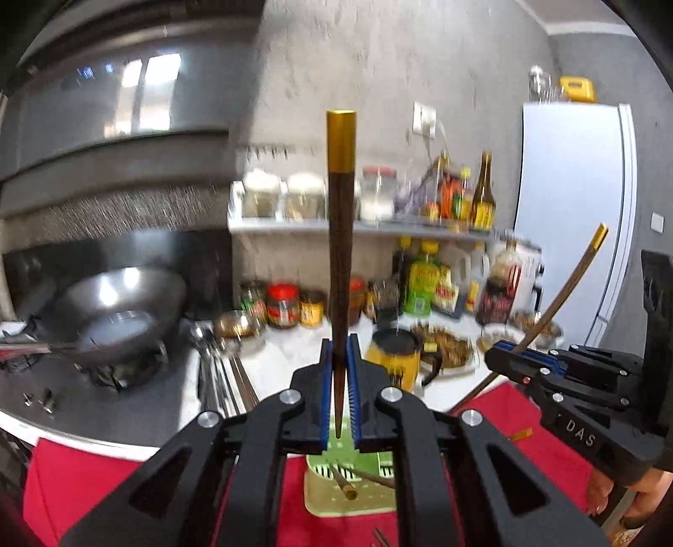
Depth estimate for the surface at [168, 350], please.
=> roughly 481 mm
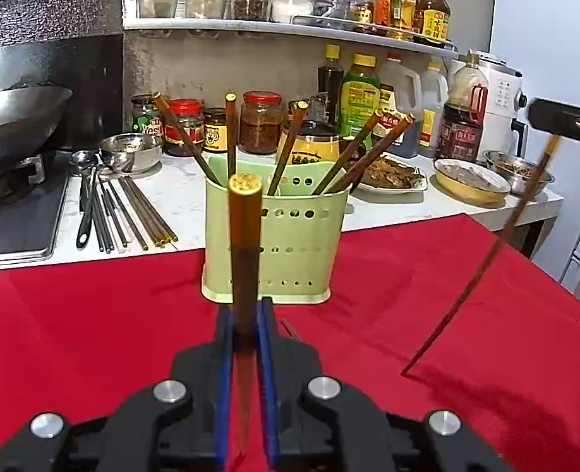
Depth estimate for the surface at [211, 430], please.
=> roughly 70 mm
